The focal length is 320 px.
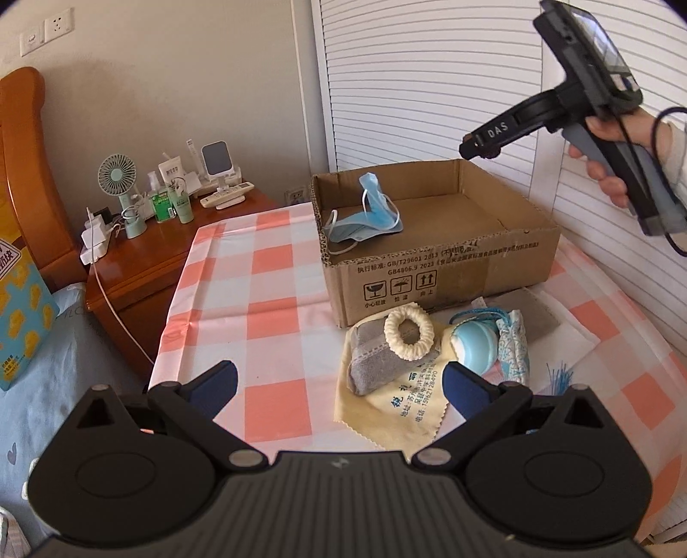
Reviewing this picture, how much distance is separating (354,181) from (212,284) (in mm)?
258

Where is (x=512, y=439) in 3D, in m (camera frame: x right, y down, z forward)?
(0.040, 0.035, 0.061)

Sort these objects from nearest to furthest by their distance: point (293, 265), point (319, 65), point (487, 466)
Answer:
point (487, 466), point (293, 265), point (319, 65)

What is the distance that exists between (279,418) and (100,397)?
191 millimetres

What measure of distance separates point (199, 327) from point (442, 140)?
0.63m

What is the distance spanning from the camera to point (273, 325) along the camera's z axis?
1.073 ft

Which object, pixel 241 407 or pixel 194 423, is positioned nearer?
pixel 194 423

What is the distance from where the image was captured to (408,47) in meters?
0.57

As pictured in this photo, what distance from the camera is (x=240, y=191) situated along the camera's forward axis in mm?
729

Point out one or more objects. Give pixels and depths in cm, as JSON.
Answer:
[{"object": "cream scrunchie", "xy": [408, 333], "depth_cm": 26.6}, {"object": "blue patterned pouch", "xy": [513, 348], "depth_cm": 21.6}, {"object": "checked bench", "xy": [275, 266], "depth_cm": 40.9}, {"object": "yellow printed cloth", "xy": [404, 399], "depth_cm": 24.4}, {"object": "pale blue ball", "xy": [477, 346], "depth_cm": 23.0}, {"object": "grey cloth", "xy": [376, 365], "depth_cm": 25.4}]

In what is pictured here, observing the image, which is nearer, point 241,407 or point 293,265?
point 241,407

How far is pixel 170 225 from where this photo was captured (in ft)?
2.26

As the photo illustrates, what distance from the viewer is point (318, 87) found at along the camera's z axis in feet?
3.03

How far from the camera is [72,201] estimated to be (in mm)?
669

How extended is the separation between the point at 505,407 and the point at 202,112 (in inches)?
40.11

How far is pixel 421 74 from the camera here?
591 millimetres

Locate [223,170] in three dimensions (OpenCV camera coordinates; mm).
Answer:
(-284, -289, 708)

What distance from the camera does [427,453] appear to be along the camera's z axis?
0.201 feet
